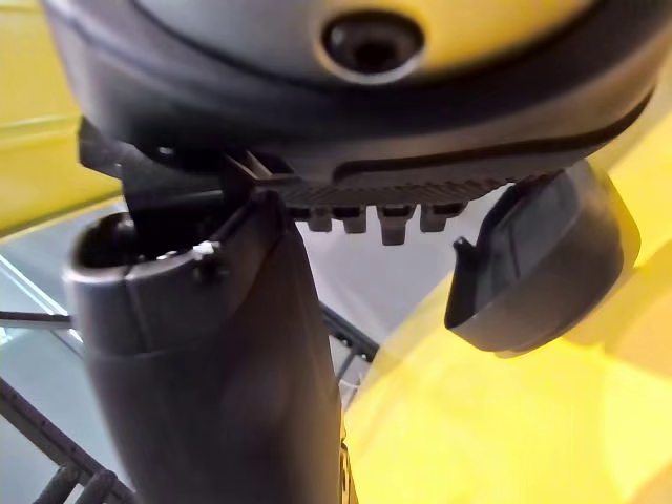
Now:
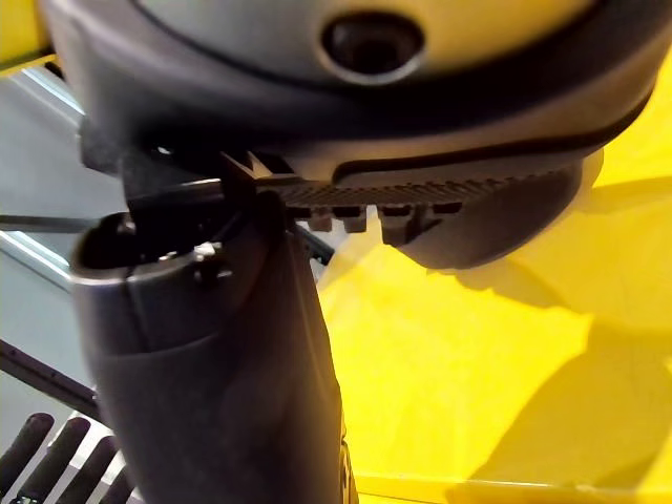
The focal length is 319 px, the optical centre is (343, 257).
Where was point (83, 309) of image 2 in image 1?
on the gripper
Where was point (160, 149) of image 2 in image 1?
on the gripper
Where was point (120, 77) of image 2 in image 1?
on the gripper
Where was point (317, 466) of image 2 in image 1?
on the gripper
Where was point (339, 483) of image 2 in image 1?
on the gripper
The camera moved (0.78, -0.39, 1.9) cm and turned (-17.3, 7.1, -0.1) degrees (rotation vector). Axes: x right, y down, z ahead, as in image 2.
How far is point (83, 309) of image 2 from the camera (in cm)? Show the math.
Match in image 1: it moves with the camera, so can't triangulate
Depth ~ 4.7 cm
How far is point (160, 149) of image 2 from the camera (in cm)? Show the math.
Match in image 1: it moves with the camera, so can't triangulate
Depth ~ 5.8 cm
